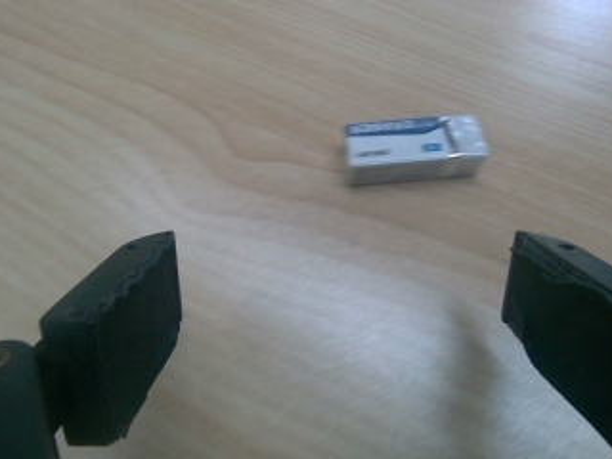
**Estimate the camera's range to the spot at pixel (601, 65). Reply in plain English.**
That's 15.8 cm.

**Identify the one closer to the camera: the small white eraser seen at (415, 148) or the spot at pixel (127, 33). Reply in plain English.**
The small white eraser seen at (415, 148) is the nearer one.

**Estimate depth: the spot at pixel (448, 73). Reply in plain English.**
15.8 cm from the camera.

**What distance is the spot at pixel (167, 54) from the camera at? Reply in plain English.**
The spot at pixel (167, 54) sits about 17.0 cm away.

